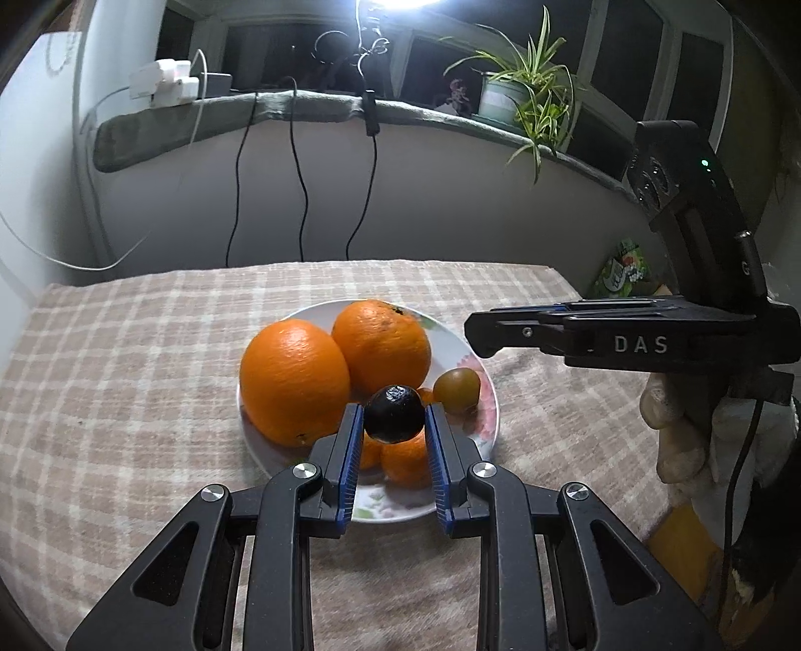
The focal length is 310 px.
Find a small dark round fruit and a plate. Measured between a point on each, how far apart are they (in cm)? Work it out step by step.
Small dark round fruit: pixel (393, 412), depth: about 11.4 cm
Plate: pixel (382, 503), depth: about 14.7 cm
Difference in the image plane: about 6.1 cm
Depth difference = 14.7 - 11.4 = 3.3 cm
Total distance = sqrt(difference in the image plane^2 + depth difference^2) = sqrt(6.1^2 + 3.3^2) = 6.9 cm
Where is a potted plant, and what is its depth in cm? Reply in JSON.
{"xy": [532, 93], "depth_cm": 32.0}
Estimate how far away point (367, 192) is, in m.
0.434
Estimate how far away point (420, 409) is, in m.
0.118
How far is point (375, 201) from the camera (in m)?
0.448
